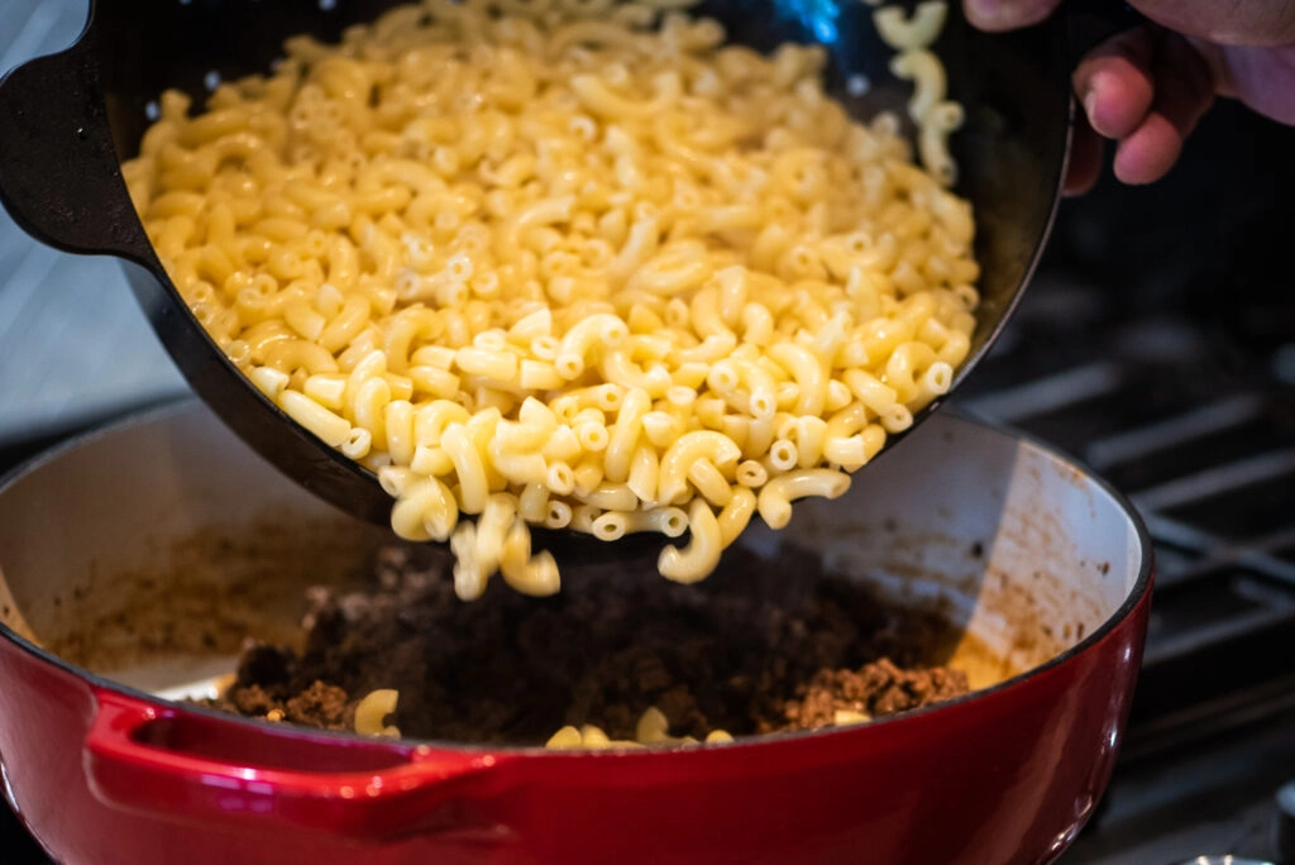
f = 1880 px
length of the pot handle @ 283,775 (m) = 0.100
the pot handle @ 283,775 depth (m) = 0.457
